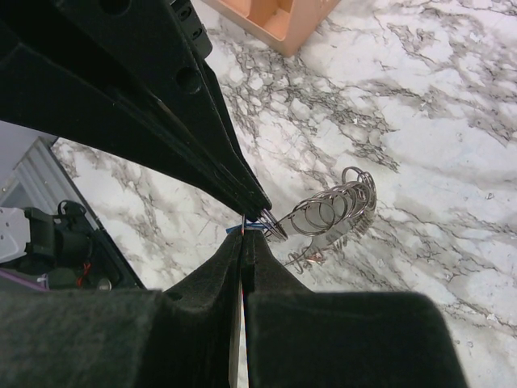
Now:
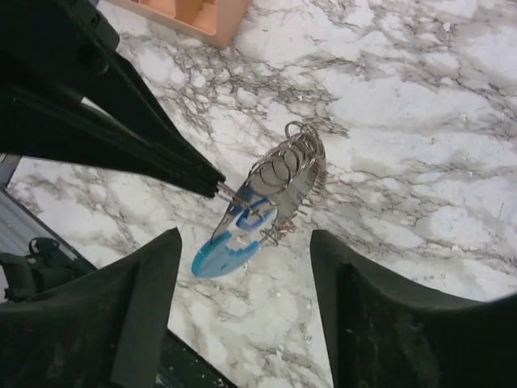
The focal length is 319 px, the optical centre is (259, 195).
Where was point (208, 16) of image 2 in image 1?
[280, 22]
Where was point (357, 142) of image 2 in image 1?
[405, 179]
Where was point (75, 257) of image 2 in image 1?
[97, 227]
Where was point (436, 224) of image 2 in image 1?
[474, 286]
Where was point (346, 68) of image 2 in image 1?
[411, 101]
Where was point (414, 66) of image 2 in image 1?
[486, 113]
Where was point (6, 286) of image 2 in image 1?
[28, 240]
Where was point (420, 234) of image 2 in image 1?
[454, 292]
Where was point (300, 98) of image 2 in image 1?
[355, 121]
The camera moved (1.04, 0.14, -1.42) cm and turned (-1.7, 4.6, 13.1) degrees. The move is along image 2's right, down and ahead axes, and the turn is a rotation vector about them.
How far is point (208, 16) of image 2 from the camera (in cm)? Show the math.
Match in image 1: (280, 22)
Lens distortion: small
Without the rotation = (280, 22) rotated by (1.7, -4.6, -13.1) degrees = (213, 12)
Shift in x = 213 − 208 = 5 px, too small to triangulate
Depth by eye ≈ 52.0 cm
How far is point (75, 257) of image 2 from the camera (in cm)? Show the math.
Match in image 1: (97, 227)
Lens distortion: small
Without the rotation = (97, 227) rotated by (1.7, -4.6, -13.1) degrees = (75, 259)
Shift in y = 259 − 257 = 2 px, too small to triangulate
Depth by eye ≈ 55.6 cm
